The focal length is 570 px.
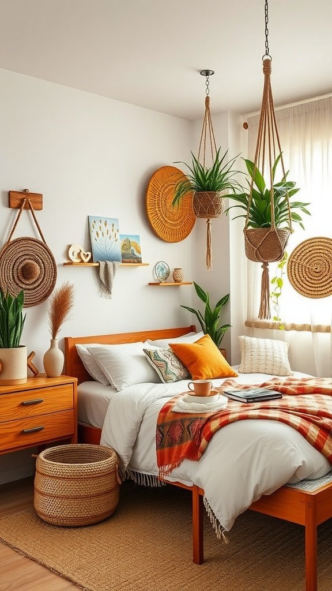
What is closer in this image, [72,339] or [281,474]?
[281,474]

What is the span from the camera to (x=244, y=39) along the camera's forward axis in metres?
3.47

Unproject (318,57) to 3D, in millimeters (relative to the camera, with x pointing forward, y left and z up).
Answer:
(3785, -1017, 1586)

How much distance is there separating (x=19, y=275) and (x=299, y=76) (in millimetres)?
2475

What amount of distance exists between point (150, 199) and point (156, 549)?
9.33 ft

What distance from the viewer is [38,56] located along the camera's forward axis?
3.68 metres

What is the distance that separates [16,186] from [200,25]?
1.63 m

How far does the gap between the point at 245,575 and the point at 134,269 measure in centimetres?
267

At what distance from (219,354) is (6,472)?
1.75 metres

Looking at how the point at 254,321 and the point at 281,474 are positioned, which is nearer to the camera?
the point at 281,474

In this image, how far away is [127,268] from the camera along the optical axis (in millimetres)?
4668

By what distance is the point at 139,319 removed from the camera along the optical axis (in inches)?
188

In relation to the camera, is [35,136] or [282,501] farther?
[35,136]

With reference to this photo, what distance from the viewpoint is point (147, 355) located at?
4.08 m

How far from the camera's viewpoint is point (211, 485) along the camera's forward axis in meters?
2.65

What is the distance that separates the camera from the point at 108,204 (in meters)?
4.53

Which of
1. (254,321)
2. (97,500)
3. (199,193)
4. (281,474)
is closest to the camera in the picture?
(281,474)

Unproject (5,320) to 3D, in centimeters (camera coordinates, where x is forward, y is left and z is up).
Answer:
(355, 100, -16)

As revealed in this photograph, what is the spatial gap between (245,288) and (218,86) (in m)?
1.76

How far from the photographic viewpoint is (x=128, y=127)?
4.68m

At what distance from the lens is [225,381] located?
3.93 m

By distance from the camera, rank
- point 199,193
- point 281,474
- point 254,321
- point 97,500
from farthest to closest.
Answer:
point 254,321
point 199,193
point 97,500
point 281,474

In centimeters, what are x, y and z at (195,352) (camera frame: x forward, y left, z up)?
(416, -21, -42)
